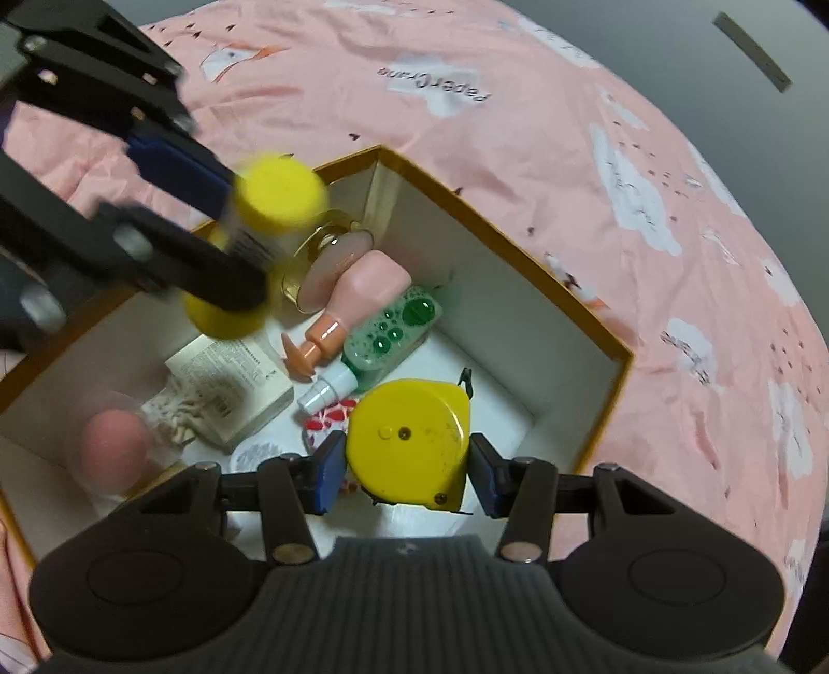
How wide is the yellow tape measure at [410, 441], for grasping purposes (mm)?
40 millimeters

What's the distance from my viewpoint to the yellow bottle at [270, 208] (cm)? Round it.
9 centimeters

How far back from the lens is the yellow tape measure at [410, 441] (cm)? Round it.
12 centimeters

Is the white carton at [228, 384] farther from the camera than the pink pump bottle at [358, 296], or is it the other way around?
the pink pump bottle

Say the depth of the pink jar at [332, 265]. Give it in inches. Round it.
10 inches

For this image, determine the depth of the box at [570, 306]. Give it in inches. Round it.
9 inches

